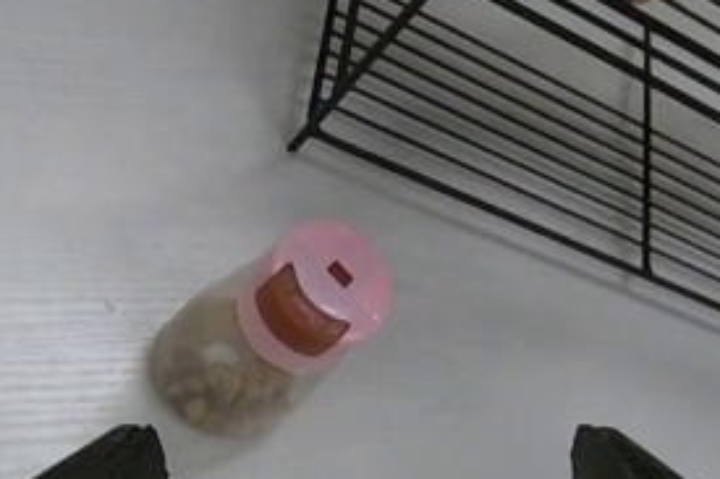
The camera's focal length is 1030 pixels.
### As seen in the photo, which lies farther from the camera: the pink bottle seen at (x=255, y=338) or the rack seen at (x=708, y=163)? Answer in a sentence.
The rack is deeper.

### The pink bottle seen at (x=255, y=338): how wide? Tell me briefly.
Around 5.0 cm, I'd say.

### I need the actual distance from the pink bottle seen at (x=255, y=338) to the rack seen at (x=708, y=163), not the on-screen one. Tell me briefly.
Close to 40.6 cm.

